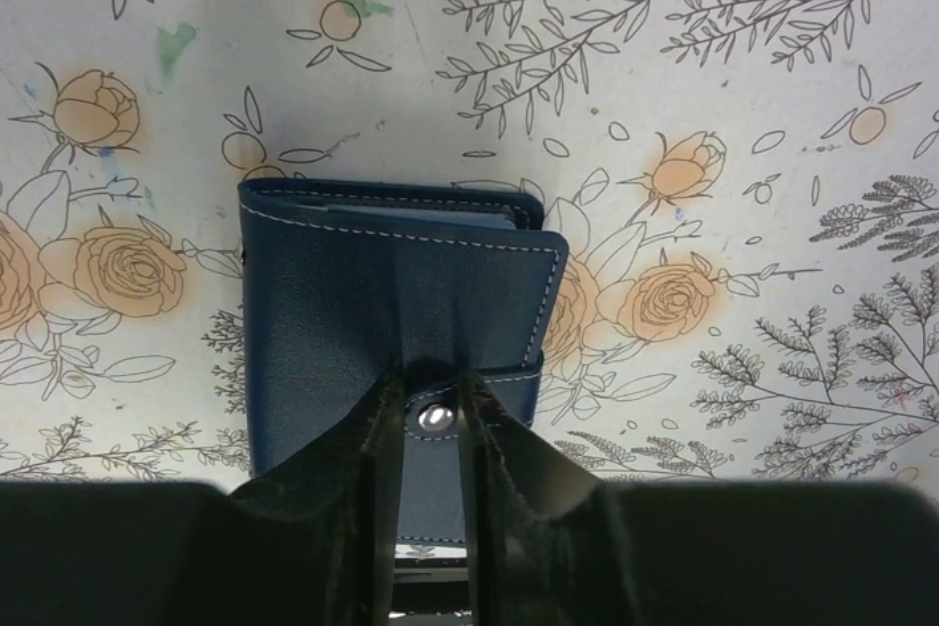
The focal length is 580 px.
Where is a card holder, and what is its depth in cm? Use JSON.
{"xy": [403, 274], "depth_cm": 13.0}
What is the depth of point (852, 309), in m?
0.173
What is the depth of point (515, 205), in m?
0.144
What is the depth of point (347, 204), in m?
0.137
